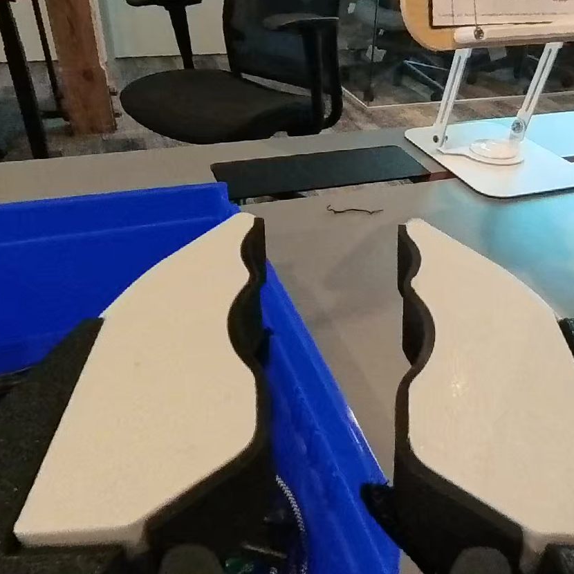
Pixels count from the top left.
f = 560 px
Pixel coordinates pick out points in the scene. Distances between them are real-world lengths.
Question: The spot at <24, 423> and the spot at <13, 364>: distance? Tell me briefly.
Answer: Best guess: 35.5 cm.

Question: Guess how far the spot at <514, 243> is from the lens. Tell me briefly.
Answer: It's roughly 53.4 cm from the lens.

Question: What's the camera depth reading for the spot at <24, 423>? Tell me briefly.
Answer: It's 7.8 cm away.

